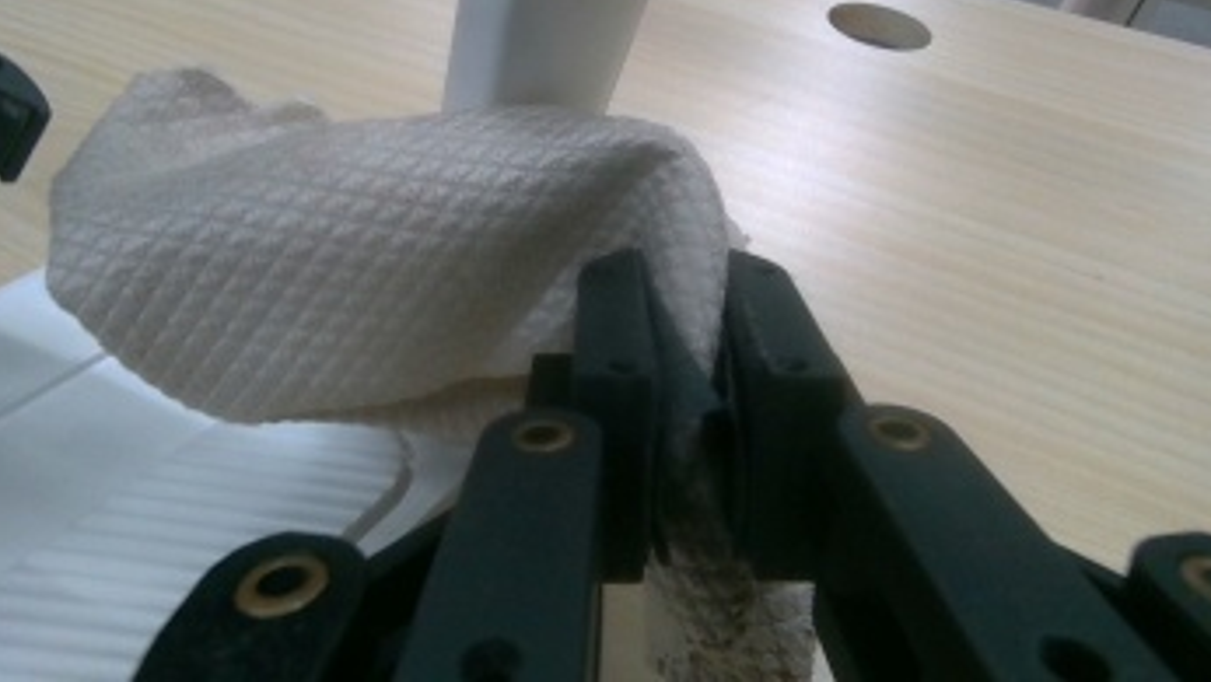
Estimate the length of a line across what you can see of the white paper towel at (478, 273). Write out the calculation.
Physical size ≈ 7.7 cm
Edges: (53, 228), (717, 299)
Apparent size = √((717 - 53)² + (299 - 228)²) = 668 px
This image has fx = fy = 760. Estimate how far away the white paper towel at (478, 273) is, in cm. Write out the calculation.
Distance from the camera = focal length × physical size / apparent size = 760 × 7.7 / 668 = 8.8 cm
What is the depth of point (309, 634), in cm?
5.1
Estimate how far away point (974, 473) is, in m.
0.063
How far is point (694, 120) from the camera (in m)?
0.286
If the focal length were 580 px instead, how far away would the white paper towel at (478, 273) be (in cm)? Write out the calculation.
Distance from the camera = focal length × physical size / apparent size = 580 × 7.7 / 668 = 6.7 cm
